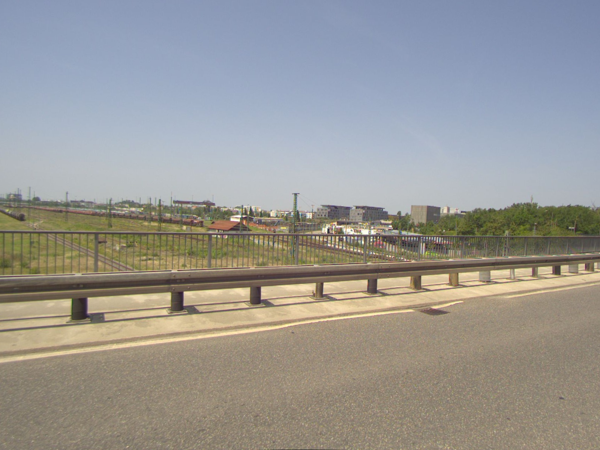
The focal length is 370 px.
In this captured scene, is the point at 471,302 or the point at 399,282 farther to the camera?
the point at 399,282

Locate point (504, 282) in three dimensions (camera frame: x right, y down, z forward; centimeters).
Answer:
(532, 144, 954)

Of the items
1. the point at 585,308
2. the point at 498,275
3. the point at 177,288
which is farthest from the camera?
the point at 498,275

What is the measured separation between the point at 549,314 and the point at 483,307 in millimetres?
1086

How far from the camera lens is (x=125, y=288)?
5.20m

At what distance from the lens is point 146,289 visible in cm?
534

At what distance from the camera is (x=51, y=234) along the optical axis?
726 centimetres

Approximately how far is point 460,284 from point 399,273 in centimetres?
220

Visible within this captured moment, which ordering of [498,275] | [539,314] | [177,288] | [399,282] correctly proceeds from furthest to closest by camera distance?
[498,275] > [399,282] > [539,314] > [177,288]

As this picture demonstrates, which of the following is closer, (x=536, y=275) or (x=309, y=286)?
(x=309, y=286)

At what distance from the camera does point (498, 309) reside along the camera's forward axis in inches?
276

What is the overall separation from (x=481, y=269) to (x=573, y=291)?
2168 millimetres

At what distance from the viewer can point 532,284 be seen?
9.68m

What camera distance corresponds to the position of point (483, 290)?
8.60m

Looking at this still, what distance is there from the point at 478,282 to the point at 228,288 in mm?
6247

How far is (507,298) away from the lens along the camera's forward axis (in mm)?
8016

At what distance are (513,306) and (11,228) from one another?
9.81m

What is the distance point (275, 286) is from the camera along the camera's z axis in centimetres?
757

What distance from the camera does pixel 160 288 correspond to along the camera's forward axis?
213 inches

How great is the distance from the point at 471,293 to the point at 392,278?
73.6 inches

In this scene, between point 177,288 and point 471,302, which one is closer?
point 177,288

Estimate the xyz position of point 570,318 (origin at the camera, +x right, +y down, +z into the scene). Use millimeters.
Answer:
(4715, 1568, 6369)

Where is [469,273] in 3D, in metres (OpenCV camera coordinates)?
(4.89, 1.34, 10.61)
